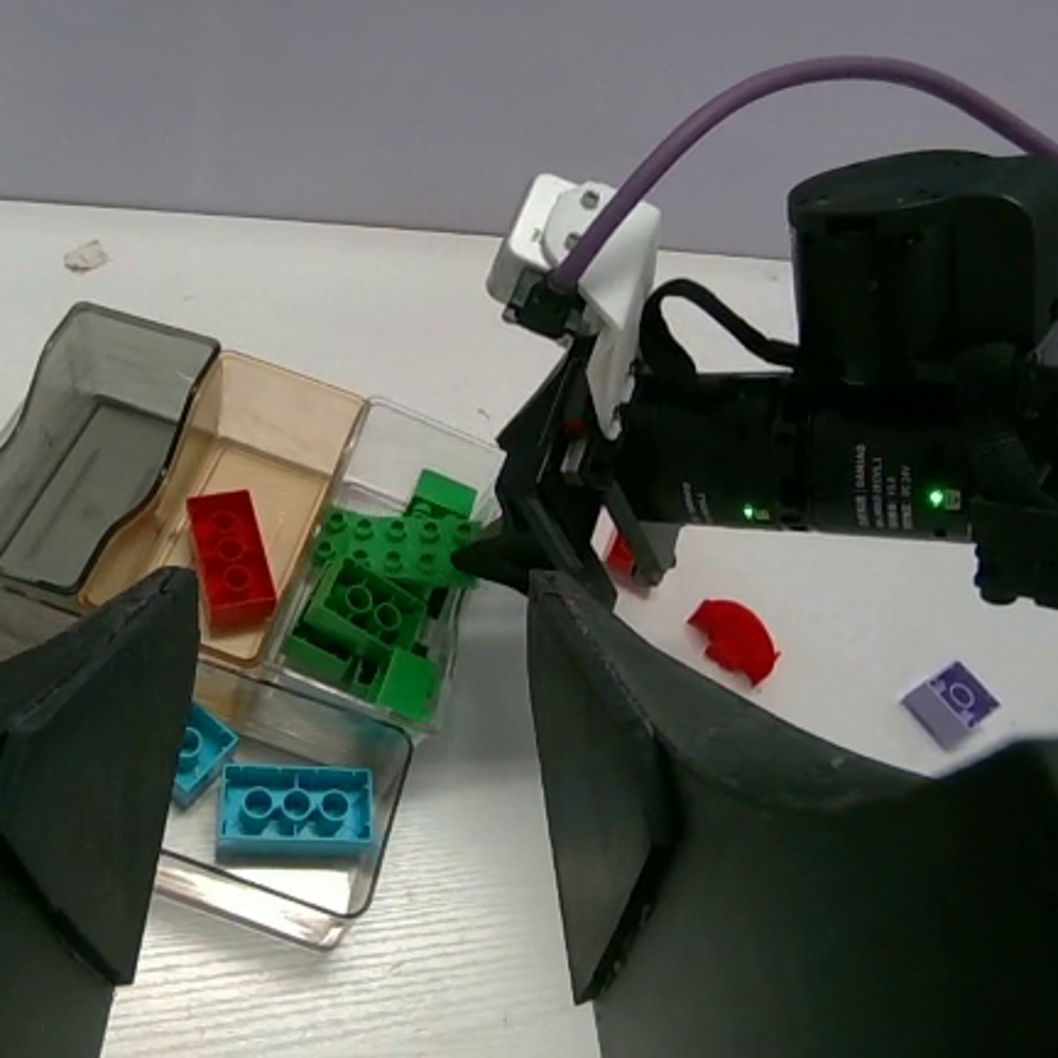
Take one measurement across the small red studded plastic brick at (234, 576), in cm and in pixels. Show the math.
Real span ≈ 7.0 cm
Endpoints: (216, 492), (246, 626)
Span in the image = sqrt((246 - 216)^2 + (626 - 492)^2) = 137 px
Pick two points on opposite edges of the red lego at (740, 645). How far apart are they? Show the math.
Real span ≈ 4.8 cm
Endpoints: (700, 604), (767, 672)
Span in the image = sqrt((767 - 700)^2 + (672 - 604)^2) = 95 px
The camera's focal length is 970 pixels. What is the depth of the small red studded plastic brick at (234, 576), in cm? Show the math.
Distance from the camera = focal length * real span / span in the image = 970 * 7.0 / 137 = 49.6 cm
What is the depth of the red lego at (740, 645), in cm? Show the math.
Distance from the camera = focal length * real span / span in the image = 970 * 4.8 / 95 = 49.0 cm
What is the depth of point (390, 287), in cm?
64.4
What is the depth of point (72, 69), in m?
0.559
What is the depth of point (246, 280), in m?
0.621
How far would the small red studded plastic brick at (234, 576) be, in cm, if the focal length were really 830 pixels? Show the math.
Distance from the camera = focal length * real span / span in the image = 830 * 7.0 / 137 = 42.4 cm
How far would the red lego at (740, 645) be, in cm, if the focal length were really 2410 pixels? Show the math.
Distance from the camera = focal length * real span / span in the image = 2410 * 4.8 / 95 = 121.8 cm
